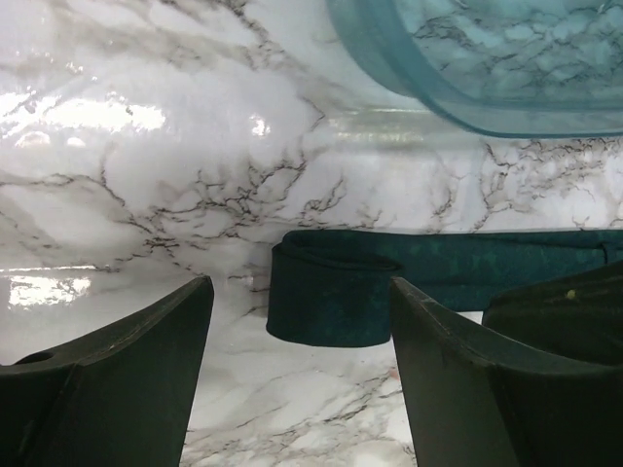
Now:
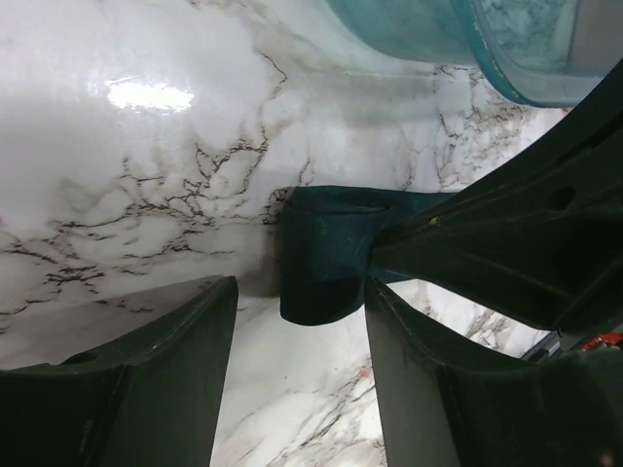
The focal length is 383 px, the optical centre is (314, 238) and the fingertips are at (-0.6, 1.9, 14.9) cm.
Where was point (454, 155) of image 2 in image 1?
[505, 183]
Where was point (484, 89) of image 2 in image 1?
[545, 122]
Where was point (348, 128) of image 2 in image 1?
[381, 155]
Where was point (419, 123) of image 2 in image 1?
[460, 151]
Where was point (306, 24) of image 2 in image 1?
[342, 76]
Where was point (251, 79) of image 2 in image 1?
[294, 117]
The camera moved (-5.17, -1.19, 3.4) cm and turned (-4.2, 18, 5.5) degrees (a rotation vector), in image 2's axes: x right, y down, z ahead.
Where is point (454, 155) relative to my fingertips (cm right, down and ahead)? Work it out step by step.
In image 1: (505, 183)
Lens distortion: small
Corrected for the turn = (505, 183) rotated by (4.2, -18, -5.5) degrees = (366, 149)
Shift in x = 366 - 454 = -88 px
Pixels from centre = 366 - 314 = 52 px
Depth = (focal length * move right - pixels from centre * move ahead) / shift = (383 * (-5.17) - 52 * 3.4) / (-88) = (-1980.11 - 176.8) / (-88) = -2156.91 / (-88) = 24.5 cm
Right of the camera = (x - centre x) * depth / focal length = (454 - 314) * 24.5 / 383 = 9.0 cm
Down from the camera = (y - centre y) * depth / focal length = (155 - 238) * 24.5 / 383 = -5.3 cm
From the fingertips = (right, down, depth) - fingertips = (9.0, -5.3, 24.5) - (-0.6, 1.9, 14.9) = (9.6, -7.2, 9.6) cm
Between the fingers? no
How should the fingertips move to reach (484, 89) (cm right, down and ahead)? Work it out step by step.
In image 1: (545, 122)
Lens distortion: small
Corrected for the turn = (545, 122) rotated by (4.2, -18, -5.5) degrees = (395, 92)
Shift in x = 395 - 484 = -89 px
Pixels from centre = 395 - 314 = 81 px
Depth = (focal length * move right - pixels from centre * move ahead) / shift = (383 * (-5.17) - 81 * 3.4) / (-89) = (-1980.11 - 275.4) / (-89) = -2255.51 / (-89) = 25.3 cm
Right of the camera ~ 11.4 cm
Down from the camera ~ -10.0 cm
From the fingertips = (right, down, depth) - fingertips = (11.4, -10.0, 25.3) - (-0.6, 1.9, 14.9) = (12.0, -11.9, 10.4) cm
Between the fingers? no
